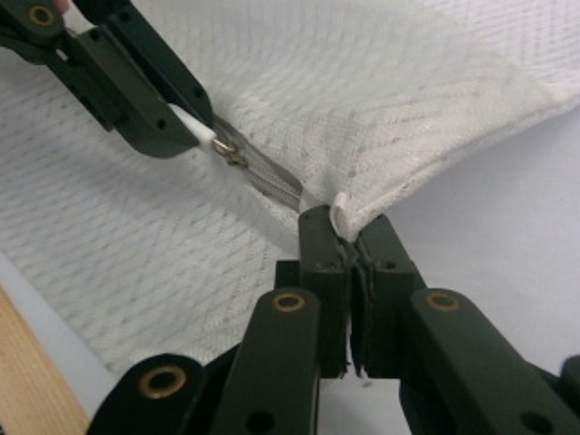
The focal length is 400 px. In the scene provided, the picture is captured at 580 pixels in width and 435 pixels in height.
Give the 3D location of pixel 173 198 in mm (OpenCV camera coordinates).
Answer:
(-46, -7, 156)

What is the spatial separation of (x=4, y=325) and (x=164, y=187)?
8.6cm

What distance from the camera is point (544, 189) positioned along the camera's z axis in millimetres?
148

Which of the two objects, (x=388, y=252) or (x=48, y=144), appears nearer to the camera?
(x=388, y=252)

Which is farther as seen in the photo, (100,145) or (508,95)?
(100,145)

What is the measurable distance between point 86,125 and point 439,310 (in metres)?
0.169

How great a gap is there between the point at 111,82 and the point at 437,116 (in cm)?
9.0

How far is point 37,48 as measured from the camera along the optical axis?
0.104m

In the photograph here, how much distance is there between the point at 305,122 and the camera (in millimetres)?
126

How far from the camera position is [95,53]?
0.106 m

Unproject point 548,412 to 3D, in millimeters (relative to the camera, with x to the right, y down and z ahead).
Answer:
(30, 23, 45)

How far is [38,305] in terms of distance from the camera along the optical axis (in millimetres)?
158

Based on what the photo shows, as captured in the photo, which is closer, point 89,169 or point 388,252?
point 388,252

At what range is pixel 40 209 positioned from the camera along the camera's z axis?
16.9 cm

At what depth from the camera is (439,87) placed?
0.123 m

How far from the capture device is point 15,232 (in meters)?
0.168

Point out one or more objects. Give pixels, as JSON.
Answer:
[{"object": "slider", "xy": [229, 154]}]

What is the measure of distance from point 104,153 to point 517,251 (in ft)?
0.558
